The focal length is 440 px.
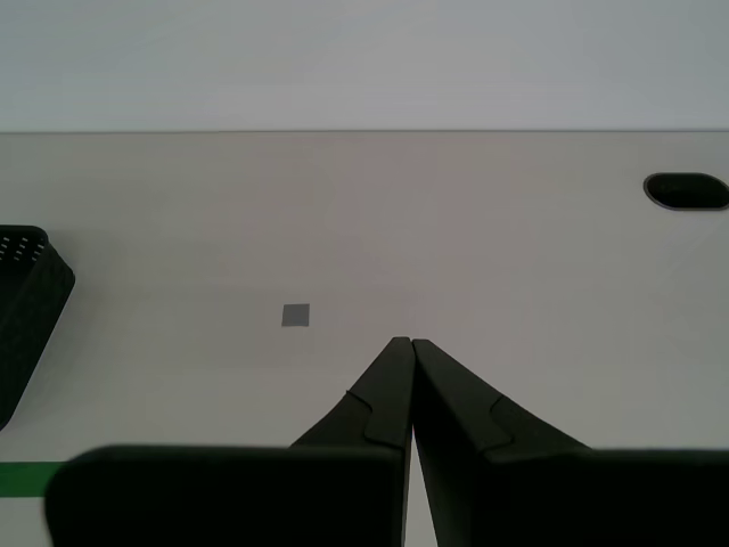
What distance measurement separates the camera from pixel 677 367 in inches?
14.90

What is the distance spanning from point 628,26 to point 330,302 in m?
0.431

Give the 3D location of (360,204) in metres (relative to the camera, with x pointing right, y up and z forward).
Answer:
(-0.014, 0.080, 0.496)

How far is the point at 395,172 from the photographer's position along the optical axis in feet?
1.713

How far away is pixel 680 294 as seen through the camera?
1.369 feet

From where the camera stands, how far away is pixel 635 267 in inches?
17.14

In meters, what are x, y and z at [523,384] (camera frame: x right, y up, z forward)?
(0.129, -0.093, 0.374)

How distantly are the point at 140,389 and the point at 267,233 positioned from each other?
195mm

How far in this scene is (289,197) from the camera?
19.76 inches

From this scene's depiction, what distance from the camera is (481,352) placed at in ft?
1.277

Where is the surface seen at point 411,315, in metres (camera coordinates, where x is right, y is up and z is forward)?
(0.037, -0.037, 0.417)

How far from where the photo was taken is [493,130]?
0.560 metres

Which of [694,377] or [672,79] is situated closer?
[694,377]

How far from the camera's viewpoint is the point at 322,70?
50.4 centimetres

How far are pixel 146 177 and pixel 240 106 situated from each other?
0.142 metres

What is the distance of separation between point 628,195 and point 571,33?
18.7 centimetres

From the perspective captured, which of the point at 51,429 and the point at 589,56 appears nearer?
the point at 51,429

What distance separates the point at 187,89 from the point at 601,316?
1.716 ft

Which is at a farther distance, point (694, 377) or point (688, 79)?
point (688, 79)

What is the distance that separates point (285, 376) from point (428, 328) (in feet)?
0.448

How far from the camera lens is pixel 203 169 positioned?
0.525 metres
